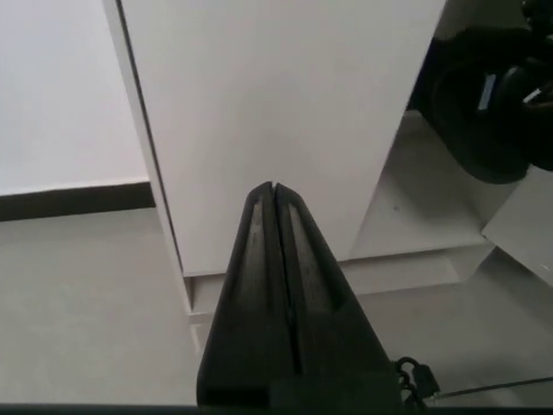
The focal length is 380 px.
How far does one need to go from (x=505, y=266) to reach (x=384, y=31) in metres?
0.509

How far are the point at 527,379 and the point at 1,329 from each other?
0.713 metres

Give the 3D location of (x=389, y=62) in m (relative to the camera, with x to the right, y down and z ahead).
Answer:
(0.078, -0.101, 0.271)

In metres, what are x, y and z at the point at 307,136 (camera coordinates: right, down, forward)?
(0.023, -0.057, 0.305)

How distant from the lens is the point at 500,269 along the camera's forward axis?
0.616 m

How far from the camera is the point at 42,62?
0.431m

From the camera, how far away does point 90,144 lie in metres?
0.522

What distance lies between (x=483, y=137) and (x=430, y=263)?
0.311 m

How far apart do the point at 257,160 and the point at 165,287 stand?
316 mm

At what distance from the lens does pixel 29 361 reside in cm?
46.5

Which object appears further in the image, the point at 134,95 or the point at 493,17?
the point at 493,17

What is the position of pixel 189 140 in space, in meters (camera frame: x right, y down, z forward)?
(-0.067, -0.052, 0.284)

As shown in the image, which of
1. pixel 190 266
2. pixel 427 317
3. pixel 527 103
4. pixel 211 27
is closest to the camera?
pixel 211 27

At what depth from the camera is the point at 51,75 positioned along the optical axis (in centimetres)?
44.4

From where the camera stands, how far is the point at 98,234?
1.916 ft

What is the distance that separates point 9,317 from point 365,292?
1.677 ft

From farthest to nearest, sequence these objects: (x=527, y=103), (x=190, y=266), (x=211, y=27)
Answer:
(x=190, y=266)
(x=527, y=103)
(x=211, y=27)

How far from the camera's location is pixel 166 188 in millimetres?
315

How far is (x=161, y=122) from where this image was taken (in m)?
0.268

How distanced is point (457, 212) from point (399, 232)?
91 millimetres

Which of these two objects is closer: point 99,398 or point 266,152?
point 266,152

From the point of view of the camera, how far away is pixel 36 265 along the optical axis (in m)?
0.545
